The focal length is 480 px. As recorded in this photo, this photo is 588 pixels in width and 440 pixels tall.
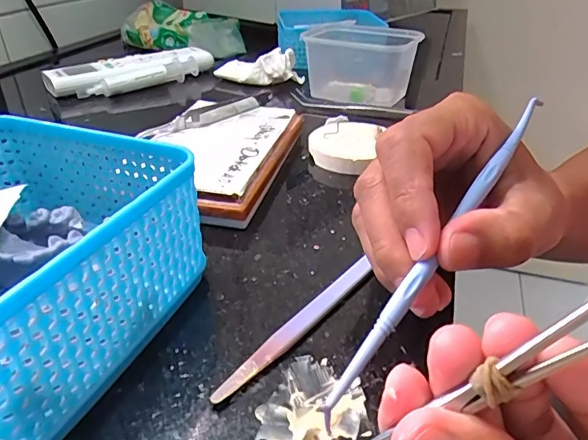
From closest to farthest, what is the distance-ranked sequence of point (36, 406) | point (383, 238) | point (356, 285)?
point (36, 406), point (383, 238), point (356, 285)

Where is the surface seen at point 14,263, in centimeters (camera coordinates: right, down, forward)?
(-11.7, 1.8, 20.1)

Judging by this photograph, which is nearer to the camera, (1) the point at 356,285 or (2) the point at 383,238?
(2) the point at 383,238

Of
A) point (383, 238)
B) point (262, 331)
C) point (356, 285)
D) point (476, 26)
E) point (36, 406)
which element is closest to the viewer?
point (36, 406)

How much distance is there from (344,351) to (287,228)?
0.095 m

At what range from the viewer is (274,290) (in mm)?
230

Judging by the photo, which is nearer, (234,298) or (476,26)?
(234,298)

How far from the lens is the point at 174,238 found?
0.201 m

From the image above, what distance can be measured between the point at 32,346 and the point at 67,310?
0.047ft

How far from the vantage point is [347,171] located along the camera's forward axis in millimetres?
335

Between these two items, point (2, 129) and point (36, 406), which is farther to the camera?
point (2, 129)

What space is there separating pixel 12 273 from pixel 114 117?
12.62 inches

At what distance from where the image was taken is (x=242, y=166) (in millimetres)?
295

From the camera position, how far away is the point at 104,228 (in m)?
0.157

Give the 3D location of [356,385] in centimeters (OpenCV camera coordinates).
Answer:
(2.4, 6.3, 18.3)

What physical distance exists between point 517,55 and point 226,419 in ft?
4.328

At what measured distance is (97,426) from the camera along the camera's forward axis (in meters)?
0.167

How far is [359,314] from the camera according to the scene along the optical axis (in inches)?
8.48

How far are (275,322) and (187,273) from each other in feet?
0.152

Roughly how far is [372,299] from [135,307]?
0.105m

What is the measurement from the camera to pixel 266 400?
6.99 inches

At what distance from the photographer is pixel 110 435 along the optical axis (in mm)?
164

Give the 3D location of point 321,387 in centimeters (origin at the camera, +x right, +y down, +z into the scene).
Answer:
(1.1, 6.4, 18.2)
